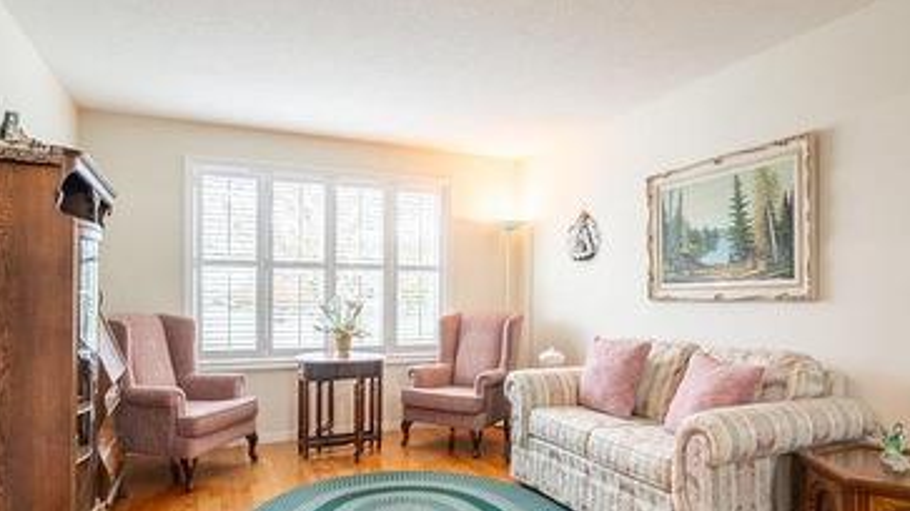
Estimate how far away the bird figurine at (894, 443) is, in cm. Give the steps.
Edge pixels: (895, 422), (895, 459)
Physical size ~ 13.9 cm
Size in pixels = 459 - 422 = 37 px
Focal length ~ 550 px
Depth = focal length * physical size / size in pixels = 550 * 13.9 / 37 = 206.6 cm
